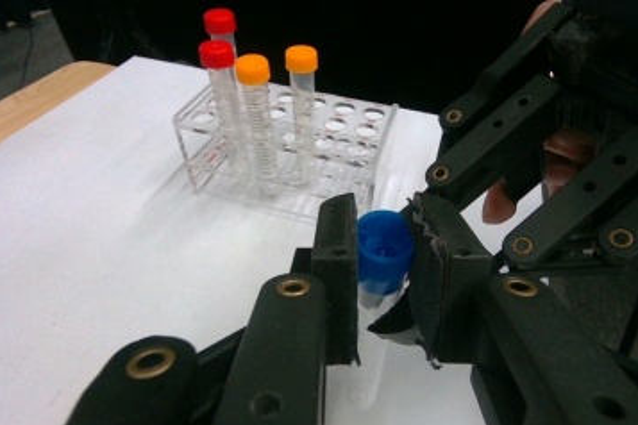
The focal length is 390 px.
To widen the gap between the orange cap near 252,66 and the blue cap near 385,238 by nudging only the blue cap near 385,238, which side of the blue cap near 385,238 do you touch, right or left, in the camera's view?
left
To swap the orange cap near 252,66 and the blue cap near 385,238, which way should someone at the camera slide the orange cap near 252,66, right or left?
right
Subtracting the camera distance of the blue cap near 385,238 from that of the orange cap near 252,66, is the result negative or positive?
positive
